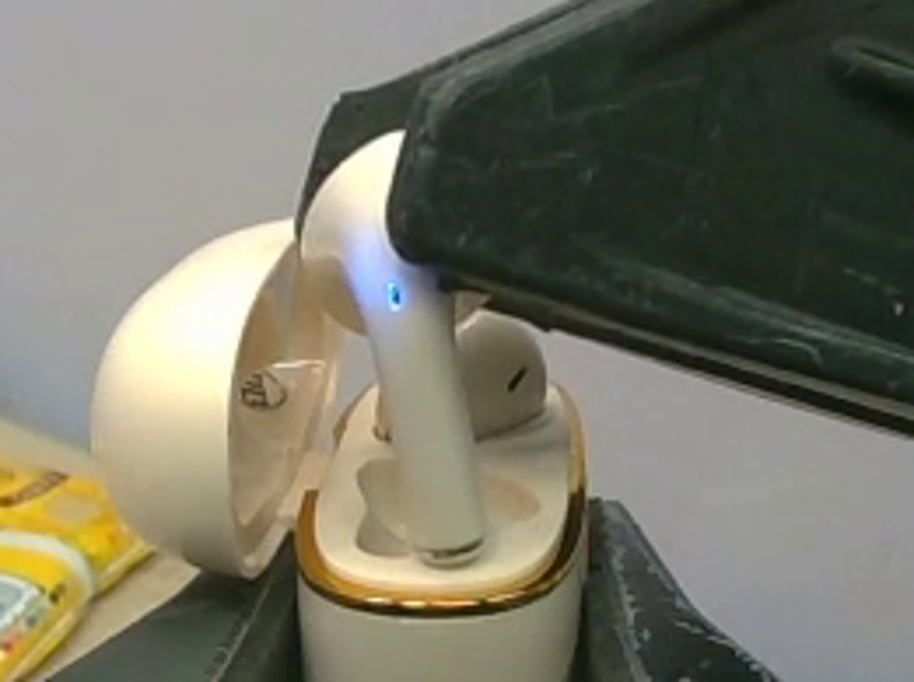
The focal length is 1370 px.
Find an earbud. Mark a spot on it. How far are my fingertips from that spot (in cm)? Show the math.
Where the fingertips would meet: at (454, 538), depth ≈ 14.8 cm
Earbud: at (372, 285), depth ≈ 9.7 cm
Forward = object depth - fingertip depth = 9.7 - 14.8 = -5.1 cm
Right of the fingertips ≈ -0.3 cm
Down from the fingertips ≈ -2.6 cm
Distance = sqrt(forward^2 + right^2 + down^2) = sqrt((-5.1)^2 + (-0.3)^2 + (-2.6)^2) = 5.7 cm
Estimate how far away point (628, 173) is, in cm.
9.7
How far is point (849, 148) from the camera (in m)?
0.103
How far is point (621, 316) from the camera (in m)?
0.098
